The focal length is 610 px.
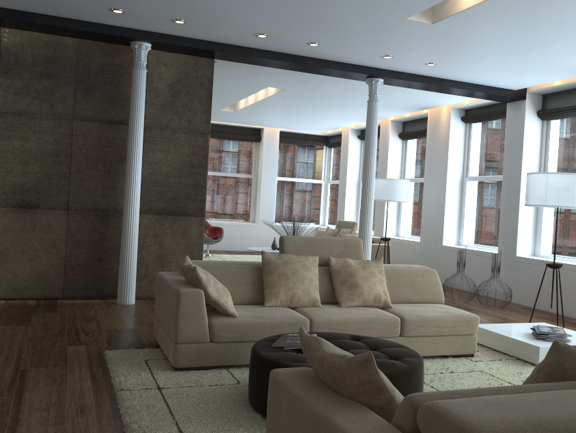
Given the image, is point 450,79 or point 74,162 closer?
point 74,162

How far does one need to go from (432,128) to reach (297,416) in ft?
30.2

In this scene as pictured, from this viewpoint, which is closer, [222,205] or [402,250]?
[402,250]

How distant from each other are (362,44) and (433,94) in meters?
2.91

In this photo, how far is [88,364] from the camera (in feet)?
14.3

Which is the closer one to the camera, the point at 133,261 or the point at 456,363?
the point at 456,363

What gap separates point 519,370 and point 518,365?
0.51 ft

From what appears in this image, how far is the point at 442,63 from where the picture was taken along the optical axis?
7123 mm

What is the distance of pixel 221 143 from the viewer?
14.7 meters

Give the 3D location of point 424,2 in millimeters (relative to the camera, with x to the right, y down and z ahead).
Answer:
(1160, -1815, 5082)

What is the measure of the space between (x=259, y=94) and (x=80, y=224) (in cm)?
484

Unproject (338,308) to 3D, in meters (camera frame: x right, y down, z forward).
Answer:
(0.41, 0.75, 4.95)

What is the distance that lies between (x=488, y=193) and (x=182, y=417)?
7.46 meters

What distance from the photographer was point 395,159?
12100 millimetres

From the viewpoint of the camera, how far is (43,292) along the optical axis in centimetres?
677

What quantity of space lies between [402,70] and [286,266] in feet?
12.4

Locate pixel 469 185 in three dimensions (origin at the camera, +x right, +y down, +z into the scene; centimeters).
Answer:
(305, -53, 1007)

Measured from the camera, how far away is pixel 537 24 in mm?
5461

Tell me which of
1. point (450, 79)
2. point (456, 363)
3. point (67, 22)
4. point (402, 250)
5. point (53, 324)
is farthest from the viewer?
point (402, 250)

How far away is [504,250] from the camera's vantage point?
343 inches

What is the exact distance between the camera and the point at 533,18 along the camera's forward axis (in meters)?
5.28

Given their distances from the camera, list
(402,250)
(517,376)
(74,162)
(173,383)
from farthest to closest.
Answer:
(402,250) > (74,162) > (517,376) > (173,383)

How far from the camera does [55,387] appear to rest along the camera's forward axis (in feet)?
12.6
